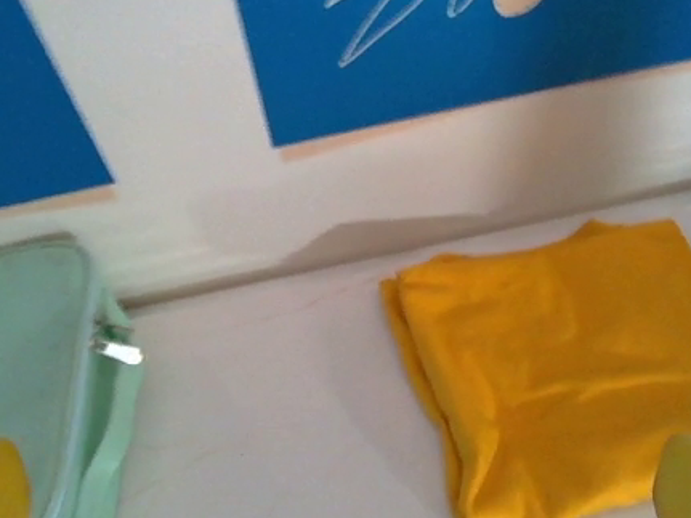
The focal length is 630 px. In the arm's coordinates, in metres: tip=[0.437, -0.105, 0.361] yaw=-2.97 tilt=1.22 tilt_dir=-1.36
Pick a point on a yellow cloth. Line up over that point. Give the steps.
Yellow cloth: pixel (557, 360)
Spot straight below the gripper: below the picture
Gap right in the picture ≈ 0.123 m
Gap up in the picture ≈ 0.209 m
Picture right, in the arm's axes = (cos(yaw), sin(yaw)) = (cos(-2.97), sin(-2.97)) = (-0.985, -0.171)
Picture up, in the arm's axes = (-sin(yaw), cos(yaw)) = (0.171, -0.985)
Move = gap right × picture right + gap up × picture up = 0.123 × (-0.985, -0.171) + 0.209 × (0.171, -0.985) = (-0.085, -0.227) m
Target = tip + move = (0.437, -0.105) + (-0.085, -0.227) = (0.352, -0.332) m
Length of the move = √((-0.085)² + (-0.227)²) = 0.242 m
Lined up before moving (within 0.02 m)? 0.242 ≥ 0.02, so no
